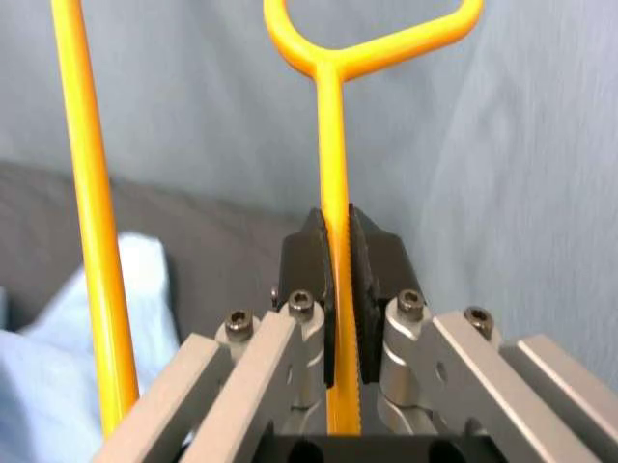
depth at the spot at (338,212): 13 cm
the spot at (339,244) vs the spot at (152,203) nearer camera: the spot at (339,244)
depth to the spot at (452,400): 7 cm
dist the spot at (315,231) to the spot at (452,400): 6 cm
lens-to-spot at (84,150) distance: 11 cm
